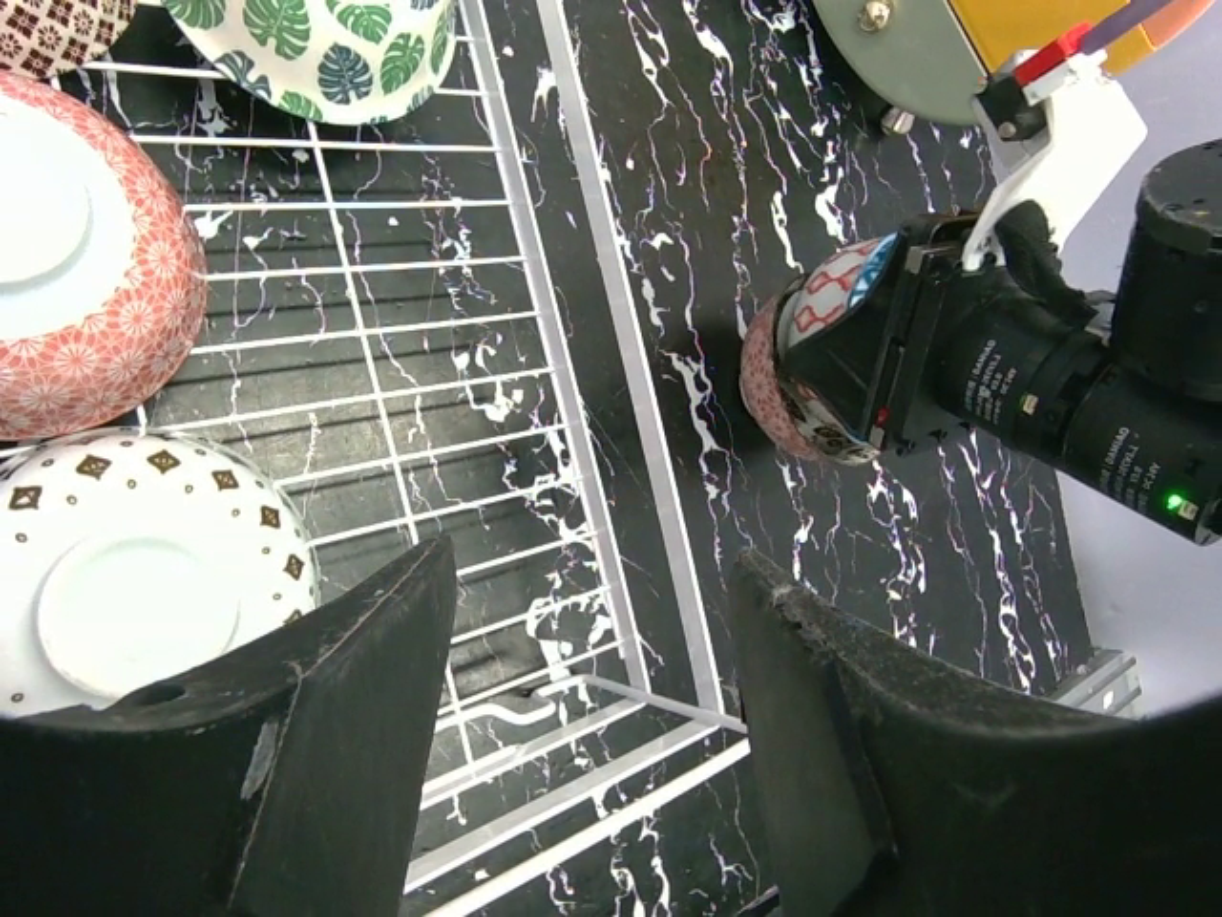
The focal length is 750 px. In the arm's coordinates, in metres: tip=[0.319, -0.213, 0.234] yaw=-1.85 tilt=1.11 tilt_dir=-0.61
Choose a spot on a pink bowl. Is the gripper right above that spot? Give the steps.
Pink bowl: pixel (104, 291)
Spot straight below the gripper: (321, 562)
Error right in the image ~ -0.089 m
Error up in the image ~ 0.078 m
Image right, in the arm's axes = (cos(yaw), sin(yaw)) = (cos(-1.85), sin(-1.85)) = (-0.276, -0.961)
Image up, in the arm's axes = (-sin(yaw), cos(yaw)) = (0.961, -0.276)
Move = error right * image right + error up * image up = -0.089 * (-0.276, -0.961) + 0.078 * (0.961, -0.276) = (0.100, 0.064) m
New position = tip + move = (0.319, -0.213) + (0.100, 0.064) = (0.419, -0.149) m
Length of the move = sqrt(0.100**2 + 0.064**2) = 0.119 m
Lined up (within 0.02 m)? 0.119 >= 0.02, so no
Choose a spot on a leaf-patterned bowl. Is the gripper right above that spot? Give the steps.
Leaf-patterned bowl: pixel (337, 62)
Spot straight below the gripper: (321, 562)
Error right in the image ~ -0.024 m (measured in the arm's xy plane; from this camera angle, the point appears right of the landing spot)
Error up in the image ~ 0.188 m
Image right, in the arm's axes = (cos(yaw), sin(yaw)) = (cos(-1.85), sin(-1.85)) = (-0.276, -0.961)
Image up, in the arm's axes = (-sin(yaw), cos(yaw)) = (0.961, -0.276)
Move = error right * image right + error up * image up = -0.024 * (-0.276, -0.961) + 0.188 * (0.961, -0.276) = (0.187, -0.029) m
New position = tip + move = (0.319, -0.213) + (0.187, -0.029) = (0.506, -0.242) m
Length of the move = sqrt(0.187**2 + (-0.029)**2) = 0.189 m
Lined up (within 0.02 m)? 0.189 >= 0.02, so no
